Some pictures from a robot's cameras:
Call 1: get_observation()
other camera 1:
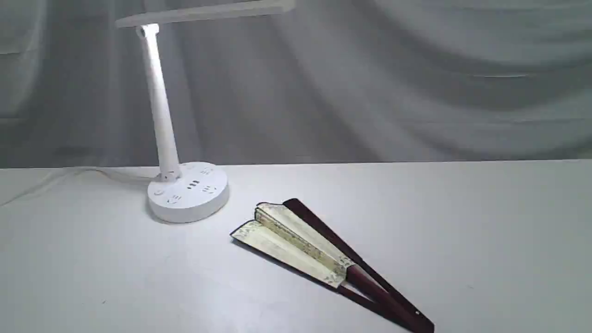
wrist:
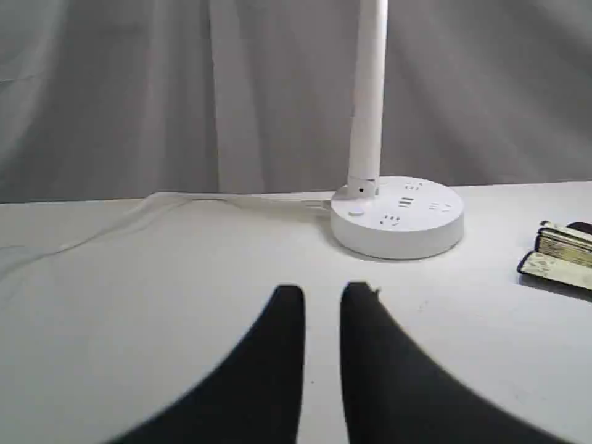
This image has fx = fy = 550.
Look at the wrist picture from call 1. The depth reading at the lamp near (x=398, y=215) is 22.3 inches.
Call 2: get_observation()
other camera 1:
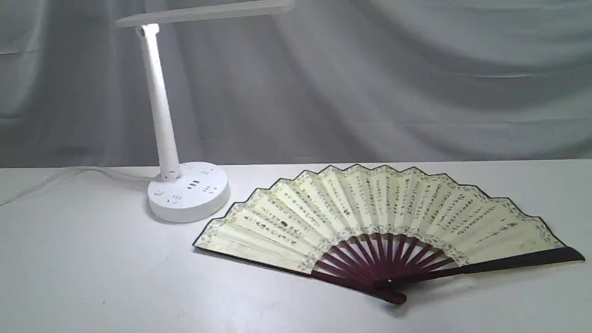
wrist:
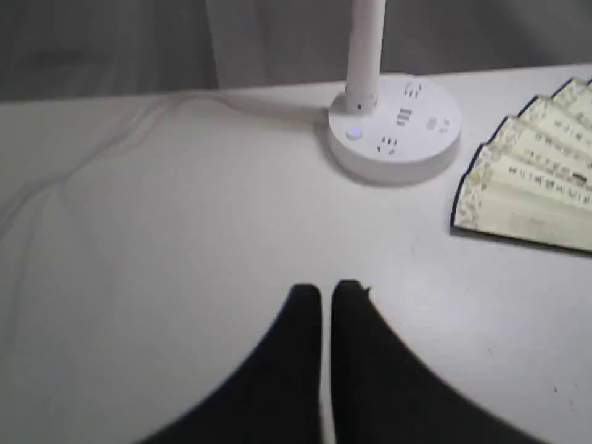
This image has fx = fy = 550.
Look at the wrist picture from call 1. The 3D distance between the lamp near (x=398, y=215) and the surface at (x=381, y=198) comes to 1.7 inches.
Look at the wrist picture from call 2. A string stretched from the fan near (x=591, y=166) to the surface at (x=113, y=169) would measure 19.7 inches.
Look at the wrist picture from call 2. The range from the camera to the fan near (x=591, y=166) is 21.9 inches.
